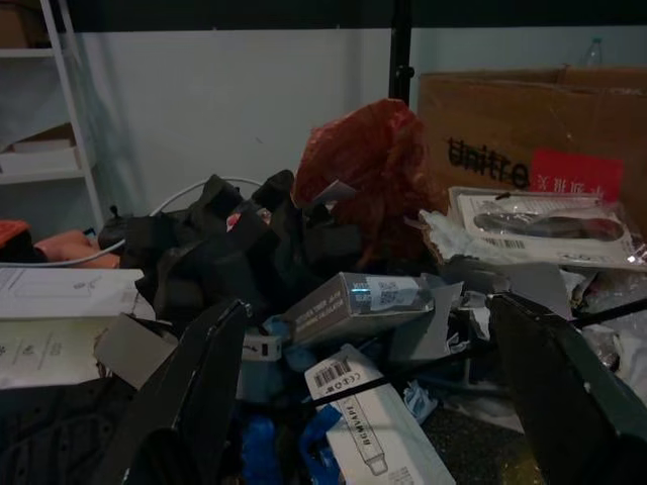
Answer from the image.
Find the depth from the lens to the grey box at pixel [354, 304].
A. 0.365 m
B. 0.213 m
B.
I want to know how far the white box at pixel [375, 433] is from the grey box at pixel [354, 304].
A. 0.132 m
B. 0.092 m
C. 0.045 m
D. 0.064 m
D.
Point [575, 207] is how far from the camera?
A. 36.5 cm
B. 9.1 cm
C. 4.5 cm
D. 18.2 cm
A.
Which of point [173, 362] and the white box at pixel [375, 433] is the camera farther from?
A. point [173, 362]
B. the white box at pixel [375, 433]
B.
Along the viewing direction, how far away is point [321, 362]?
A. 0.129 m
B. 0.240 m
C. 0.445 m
B.
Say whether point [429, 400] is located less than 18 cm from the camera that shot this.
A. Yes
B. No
B.
